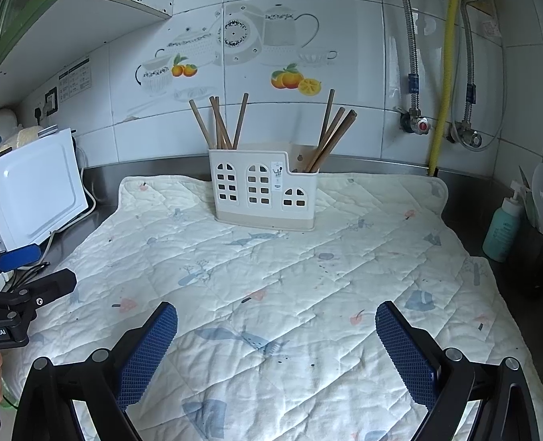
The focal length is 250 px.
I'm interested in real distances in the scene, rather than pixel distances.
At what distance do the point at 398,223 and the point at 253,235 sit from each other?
29.1 centimetres

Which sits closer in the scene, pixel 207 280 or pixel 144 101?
pixel 207 280

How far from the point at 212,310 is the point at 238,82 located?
434mm

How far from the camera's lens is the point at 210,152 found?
415 millimetres

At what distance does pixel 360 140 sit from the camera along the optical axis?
47.0 centimetres

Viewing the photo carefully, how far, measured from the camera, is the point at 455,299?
25.3cm

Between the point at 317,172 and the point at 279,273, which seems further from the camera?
the point at 317,172

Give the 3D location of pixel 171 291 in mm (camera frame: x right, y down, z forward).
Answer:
(-135, 93, 301)

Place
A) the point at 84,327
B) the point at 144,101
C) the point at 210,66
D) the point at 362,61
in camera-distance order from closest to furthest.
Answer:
1. the point at 84,327
2. the point at 362,61
3. the point at 210,66
4. the point at 144,101

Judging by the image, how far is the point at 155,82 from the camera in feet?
1.53

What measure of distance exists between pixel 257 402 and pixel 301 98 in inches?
19.62

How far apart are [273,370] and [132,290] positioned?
22.5cm

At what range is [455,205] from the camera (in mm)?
458

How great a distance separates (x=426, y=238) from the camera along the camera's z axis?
0.40m

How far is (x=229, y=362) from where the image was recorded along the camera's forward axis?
0.21 meters

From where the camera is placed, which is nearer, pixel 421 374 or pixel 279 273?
pixel 421 374

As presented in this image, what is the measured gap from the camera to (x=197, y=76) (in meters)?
0.45

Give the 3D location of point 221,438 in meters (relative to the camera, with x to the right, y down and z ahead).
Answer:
(-0.042, 0.176, 0.138)

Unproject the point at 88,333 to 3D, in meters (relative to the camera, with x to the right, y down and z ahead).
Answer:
(-0.232, 0.137, 0.221)

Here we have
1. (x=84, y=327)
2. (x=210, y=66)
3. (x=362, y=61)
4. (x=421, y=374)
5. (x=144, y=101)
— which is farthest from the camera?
(x=144, y=101)

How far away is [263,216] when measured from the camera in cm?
44.3

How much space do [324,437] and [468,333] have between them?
0.690 ft
